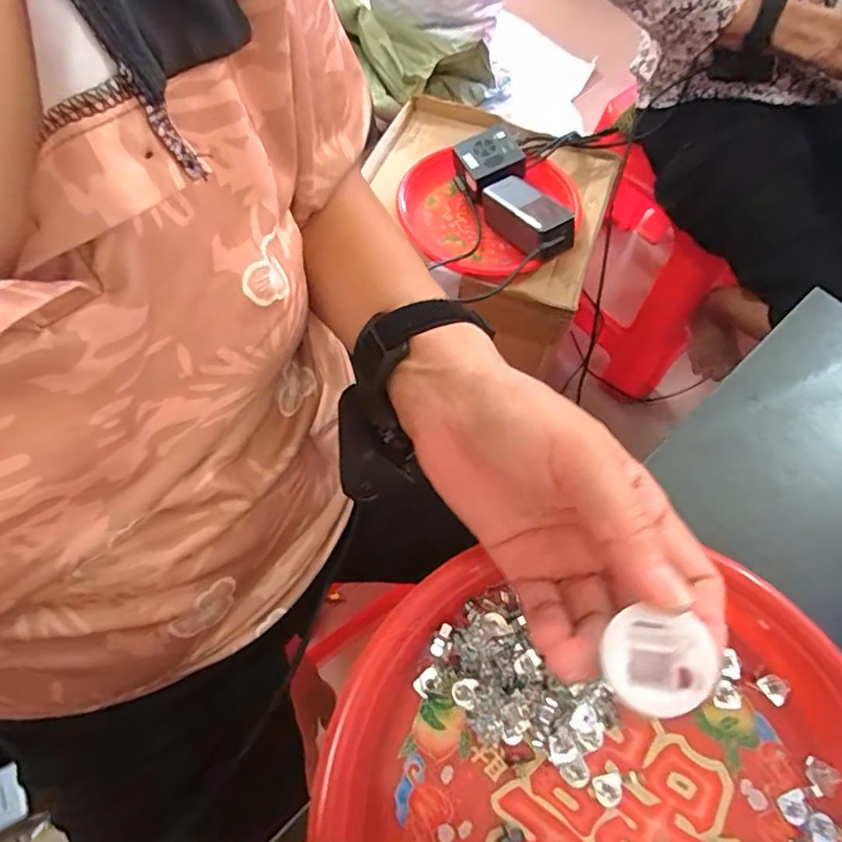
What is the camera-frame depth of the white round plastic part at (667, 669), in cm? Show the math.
Edges: (599, 661), (721, 661)
True span parallel to the image plane ≈ 3.8 cm
Apparent span = 721 - 599 = 122 px
Focal length ≈ 560 px
Depth = focal length · true span / apparent span = 560 · 3.8 / 122 = 17.4 cm
